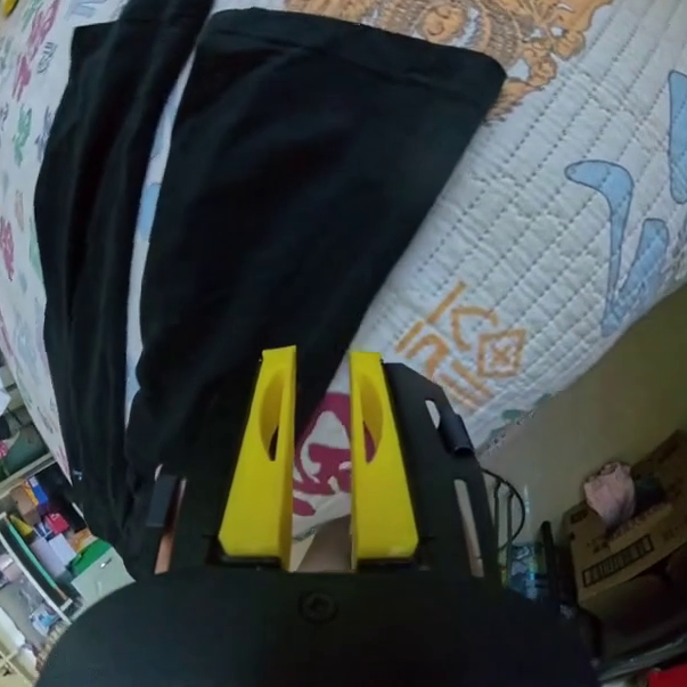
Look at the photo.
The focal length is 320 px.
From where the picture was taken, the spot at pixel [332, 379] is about 178 millimetres away.
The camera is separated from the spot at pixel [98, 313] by 246 millimetres.
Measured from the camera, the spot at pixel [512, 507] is 651 millimetres away.
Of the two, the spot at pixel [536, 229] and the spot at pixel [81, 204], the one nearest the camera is the spot at pixel [536, 229].
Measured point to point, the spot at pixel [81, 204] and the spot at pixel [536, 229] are 324 millimetres apart.
